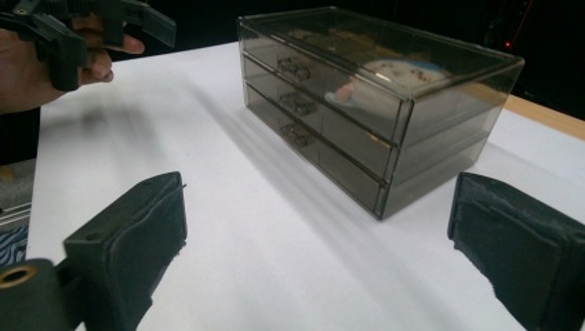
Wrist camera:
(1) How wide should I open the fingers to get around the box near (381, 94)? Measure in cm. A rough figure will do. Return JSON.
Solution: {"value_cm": 25}
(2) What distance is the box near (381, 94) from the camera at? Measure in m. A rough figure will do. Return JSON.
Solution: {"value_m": 0.19}
